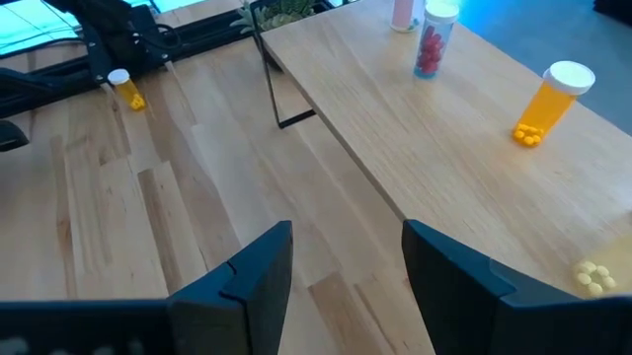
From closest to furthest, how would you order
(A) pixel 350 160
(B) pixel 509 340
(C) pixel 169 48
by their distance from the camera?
(B) pixel 509 340, (A) pixel 350 160, (C) pixel 169 48

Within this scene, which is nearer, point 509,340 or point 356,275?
point 509,340

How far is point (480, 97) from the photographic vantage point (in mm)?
283

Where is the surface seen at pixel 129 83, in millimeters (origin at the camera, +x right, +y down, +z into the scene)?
(-286, -141, 471)

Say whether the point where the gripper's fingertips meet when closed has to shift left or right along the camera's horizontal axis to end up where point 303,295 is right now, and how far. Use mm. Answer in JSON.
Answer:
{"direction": "left", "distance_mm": 30}

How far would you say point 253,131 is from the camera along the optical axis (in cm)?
46.9

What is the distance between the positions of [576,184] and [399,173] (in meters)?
0.13

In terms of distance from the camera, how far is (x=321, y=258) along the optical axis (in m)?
0.36

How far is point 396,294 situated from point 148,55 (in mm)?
537

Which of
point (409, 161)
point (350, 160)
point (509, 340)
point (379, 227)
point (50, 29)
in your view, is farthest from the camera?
point (50, 29)

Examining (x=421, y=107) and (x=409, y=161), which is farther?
(x=421, y=107)

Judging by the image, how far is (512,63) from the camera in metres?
0.31

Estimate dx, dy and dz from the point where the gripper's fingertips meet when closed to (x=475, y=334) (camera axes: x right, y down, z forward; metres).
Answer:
(0.021, 0.014, -0.043)

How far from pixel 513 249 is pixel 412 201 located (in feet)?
0.23

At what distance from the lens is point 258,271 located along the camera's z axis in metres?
0.07

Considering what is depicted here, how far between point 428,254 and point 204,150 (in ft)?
1.37

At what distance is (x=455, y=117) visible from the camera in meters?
0.27

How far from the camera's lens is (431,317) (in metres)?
0.09

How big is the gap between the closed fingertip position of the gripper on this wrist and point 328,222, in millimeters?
276

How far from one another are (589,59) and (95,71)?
95.08 inches

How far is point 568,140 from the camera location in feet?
0.82

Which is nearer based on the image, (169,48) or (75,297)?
(75,297)

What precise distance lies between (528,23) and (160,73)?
241.1 cm

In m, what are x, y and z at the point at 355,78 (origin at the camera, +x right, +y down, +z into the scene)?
(0.031, -0.095, 0.304)

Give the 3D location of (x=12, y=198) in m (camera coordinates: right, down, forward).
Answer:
(-0.406, 0.027, 0.414)

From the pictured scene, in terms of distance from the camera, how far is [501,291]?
6.0 cm

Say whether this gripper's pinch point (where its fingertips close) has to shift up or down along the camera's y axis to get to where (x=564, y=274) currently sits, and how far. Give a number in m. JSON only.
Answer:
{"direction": "down", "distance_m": 0.040}
